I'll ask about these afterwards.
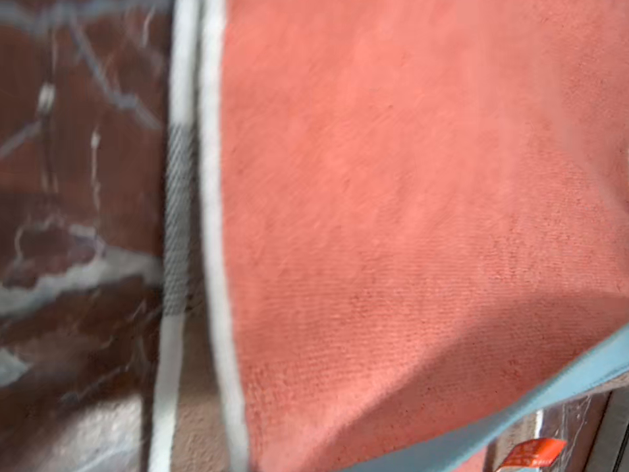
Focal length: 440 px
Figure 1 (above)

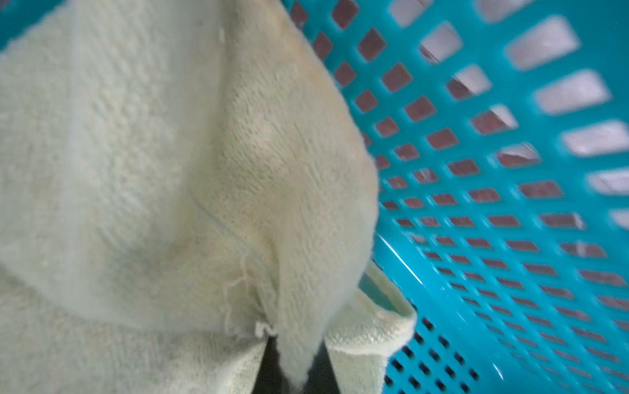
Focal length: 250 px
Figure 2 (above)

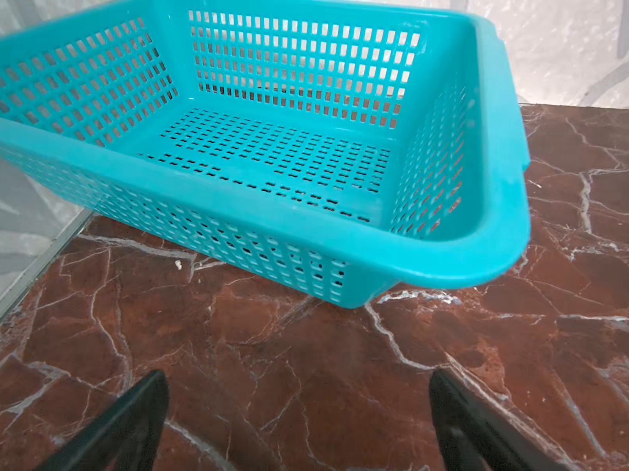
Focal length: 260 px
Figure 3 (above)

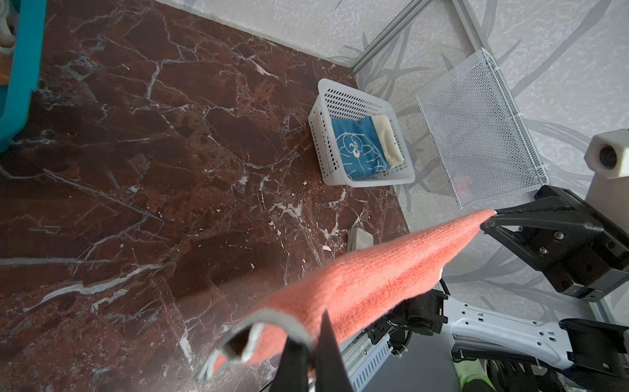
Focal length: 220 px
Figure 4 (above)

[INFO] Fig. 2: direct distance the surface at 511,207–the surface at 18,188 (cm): 13.3
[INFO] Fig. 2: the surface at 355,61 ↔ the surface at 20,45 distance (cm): 8.7
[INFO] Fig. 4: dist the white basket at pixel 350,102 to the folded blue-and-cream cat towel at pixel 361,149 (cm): 13.3
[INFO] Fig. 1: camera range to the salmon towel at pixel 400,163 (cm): 14.7
